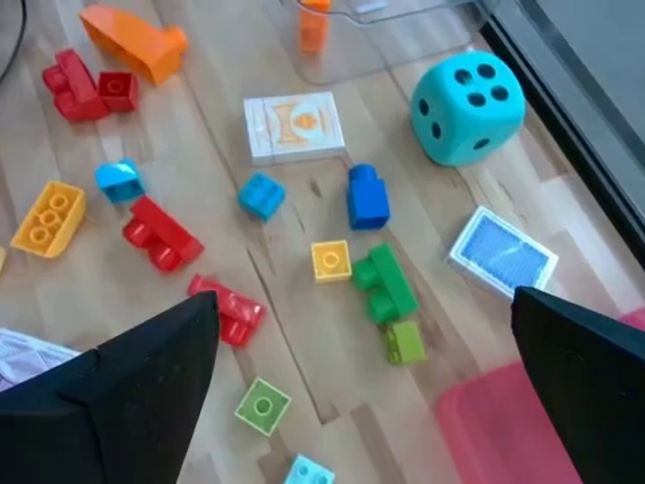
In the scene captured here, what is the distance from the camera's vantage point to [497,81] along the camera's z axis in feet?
1.308

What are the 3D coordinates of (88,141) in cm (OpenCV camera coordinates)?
(-22.5, -9.6, 42.5)

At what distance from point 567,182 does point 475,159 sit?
0.358 feet

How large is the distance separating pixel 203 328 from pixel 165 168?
363 millimetres

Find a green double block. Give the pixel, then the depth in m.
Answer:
(378,285), 0.387 m

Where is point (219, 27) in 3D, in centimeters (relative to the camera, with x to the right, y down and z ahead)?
(-11.5, -24.0, 49.0)

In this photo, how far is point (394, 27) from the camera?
0.515 m

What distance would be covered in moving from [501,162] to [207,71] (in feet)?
1.079

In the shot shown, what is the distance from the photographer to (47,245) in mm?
371

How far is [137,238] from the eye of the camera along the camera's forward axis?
0.374 meters

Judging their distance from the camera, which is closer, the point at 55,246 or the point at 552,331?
the point at 552,331

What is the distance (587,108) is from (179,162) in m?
1.722

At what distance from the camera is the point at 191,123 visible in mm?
444

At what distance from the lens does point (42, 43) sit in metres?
0.459

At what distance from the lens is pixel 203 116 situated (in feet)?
1.468

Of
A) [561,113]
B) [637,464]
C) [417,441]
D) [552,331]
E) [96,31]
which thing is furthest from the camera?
[561,113]

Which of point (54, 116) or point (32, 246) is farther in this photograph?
point (54, 116)

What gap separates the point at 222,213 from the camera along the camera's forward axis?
413 millimetres
